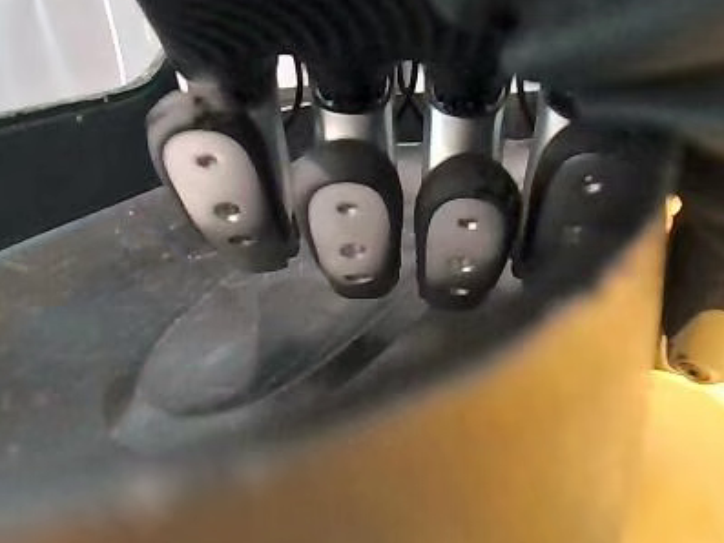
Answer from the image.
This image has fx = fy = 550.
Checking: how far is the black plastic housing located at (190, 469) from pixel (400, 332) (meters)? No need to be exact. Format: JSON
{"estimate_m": 0.08}

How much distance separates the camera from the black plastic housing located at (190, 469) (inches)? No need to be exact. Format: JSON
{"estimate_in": 2}

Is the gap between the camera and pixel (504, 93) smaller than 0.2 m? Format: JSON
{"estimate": true}

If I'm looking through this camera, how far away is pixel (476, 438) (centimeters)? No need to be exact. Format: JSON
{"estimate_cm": 7}

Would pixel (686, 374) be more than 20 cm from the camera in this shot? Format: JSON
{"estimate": false}

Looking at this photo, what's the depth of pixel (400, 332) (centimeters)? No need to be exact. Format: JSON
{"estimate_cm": 12}

